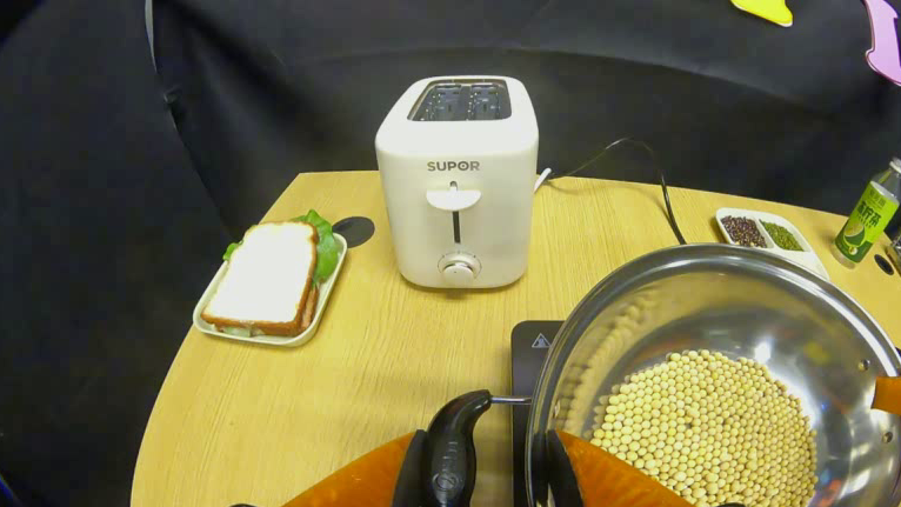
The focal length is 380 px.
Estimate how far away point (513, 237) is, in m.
0.29
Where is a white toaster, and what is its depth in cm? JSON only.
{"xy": [458, 135], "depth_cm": 23.1}
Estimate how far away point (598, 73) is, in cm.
45.4
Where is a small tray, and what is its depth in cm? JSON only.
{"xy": [244, 335], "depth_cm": 26.1}
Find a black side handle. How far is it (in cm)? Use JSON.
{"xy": [447, 471], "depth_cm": 11.6}
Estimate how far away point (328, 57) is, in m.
0.39
